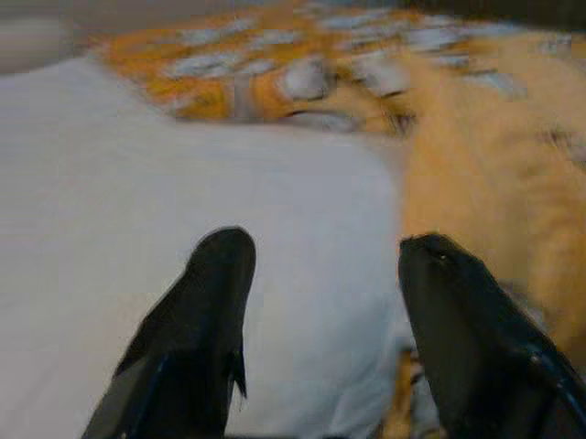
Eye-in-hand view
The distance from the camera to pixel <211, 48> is 0.899 m.
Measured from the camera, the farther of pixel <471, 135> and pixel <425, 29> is pixel <425, 29>.
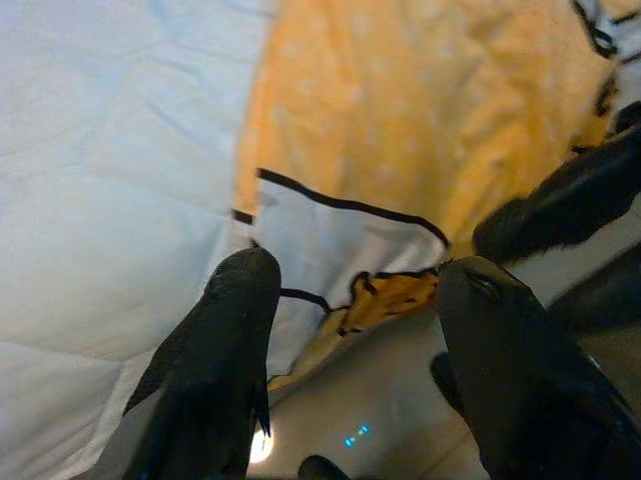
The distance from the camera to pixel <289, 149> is 0.258 m.
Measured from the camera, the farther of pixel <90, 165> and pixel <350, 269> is pixel <350, 269>.
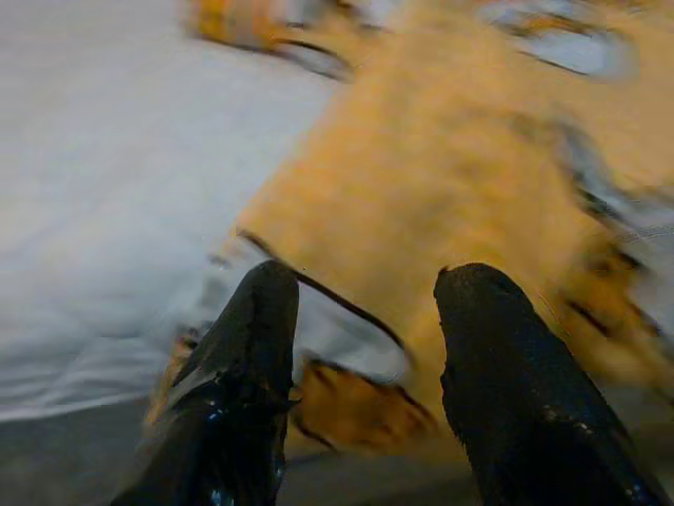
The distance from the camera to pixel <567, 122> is 0.347 m.
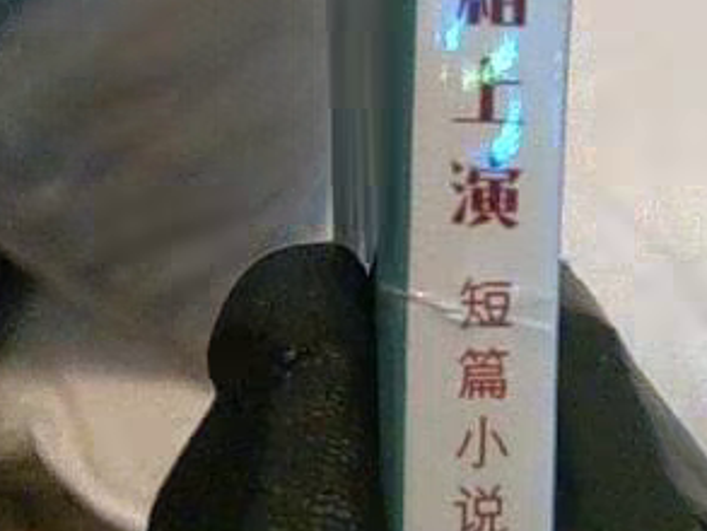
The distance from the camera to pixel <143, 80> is 0.277 m.
